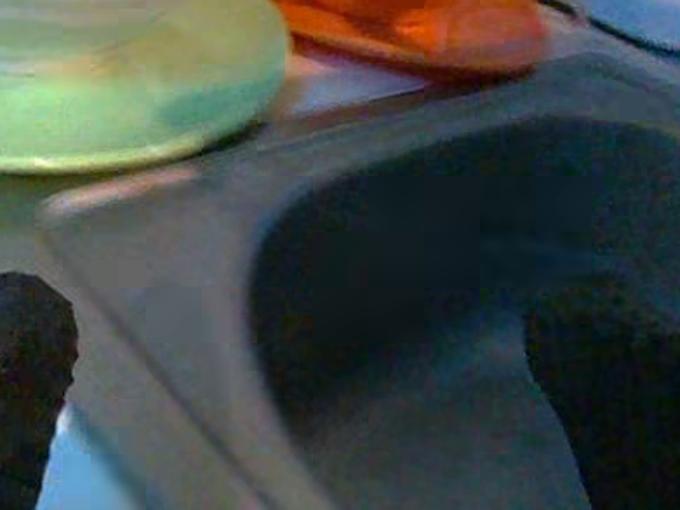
Give me the range from the camera to the spot at pixel x=625, y=423. (Unit: millimetres) Return JSON.
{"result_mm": 85}
Camera-to-spot at pixel x=178, y=82 range, in millimetres? Return JSON.
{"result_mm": 256}
How far off is the spot at pixel x=33, y=402 from whoever took this picture, in millimetres? Return JSON.
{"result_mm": 80}
Of the spot at pixel x=392, y=67 and the spot at pixel x=260, y=493, which has the smaller depth? Return JSON.
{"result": "spot at pixel x=260, y=493"}
Seen from the camera, which is farther off, the spot at pixel x=592, y=420 or the spot at pixel x=166, y=70? Return JSON.
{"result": "spot at pixel x=166, y=70"}
dist the spot at pixel x=166, y=70 to the spot at pixel x=33, y=402, in millimetres? Return JSON.
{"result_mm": 202}
Now find how far the spot at pixel x=260, y=493 is from the spot at pixel x=178, y=82. (Unit: millimetres) Return JSON.
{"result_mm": 167}
